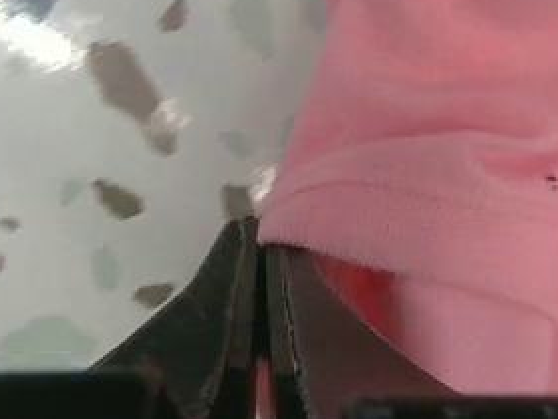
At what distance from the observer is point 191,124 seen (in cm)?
18.1

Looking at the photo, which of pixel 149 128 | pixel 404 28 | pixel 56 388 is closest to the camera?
pixel 56 388

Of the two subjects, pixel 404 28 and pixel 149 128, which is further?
pixel 149 128

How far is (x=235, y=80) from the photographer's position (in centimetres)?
17.7

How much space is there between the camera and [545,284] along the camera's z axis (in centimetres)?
16.4

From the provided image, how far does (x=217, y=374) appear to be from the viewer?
77 mm

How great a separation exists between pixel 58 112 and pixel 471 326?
0.106 meters

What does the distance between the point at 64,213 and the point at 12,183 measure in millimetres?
15

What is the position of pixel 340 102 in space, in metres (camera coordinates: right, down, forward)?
(0.012, -0.021, 0.154)

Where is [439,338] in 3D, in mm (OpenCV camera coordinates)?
(33, 26, 163)

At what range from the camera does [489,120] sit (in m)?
0.155

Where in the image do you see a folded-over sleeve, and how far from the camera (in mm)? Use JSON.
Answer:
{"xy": [421, 219], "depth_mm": 157}

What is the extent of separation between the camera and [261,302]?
11.7 centimetres

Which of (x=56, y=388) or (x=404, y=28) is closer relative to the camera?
(x=56, y=388)

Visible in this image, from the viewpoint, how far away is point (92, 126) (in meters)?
0.185

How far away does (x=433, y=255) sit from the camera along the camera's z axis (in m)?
0.157

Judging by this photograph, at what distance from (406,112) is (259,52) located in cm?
3.9

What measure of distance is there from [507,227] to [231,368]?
3.74 inches
